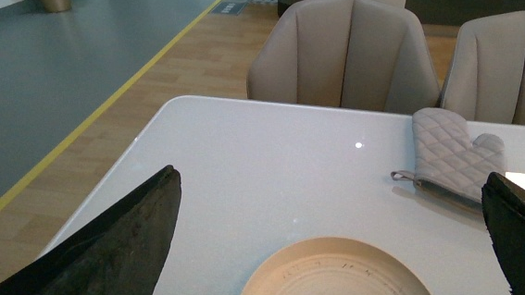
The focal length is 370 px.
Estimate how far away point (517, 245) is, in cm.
8.4
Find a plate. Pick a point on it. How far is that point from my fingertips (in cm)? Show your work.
Where the fingertips would meet: at (328, 181), depth: about 10.2 cm
Plate: at (338, 284), depth: about 44.0 cm
Ahead = object depth - fingertip depth = 44.0 - 10.2 = 33.8 cm
Right of the fingertips: about 4.2 cm
Down from the fingertips: about 19.5 cm
Distance = sqrt(ahead^2 + right^2 + down^2) = sqrt(33.8^2 + 4.2^2 + 19.5^2) = 39.2 cm
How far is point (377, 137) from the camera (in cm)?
72.0
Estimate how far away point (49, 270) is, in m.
0.062
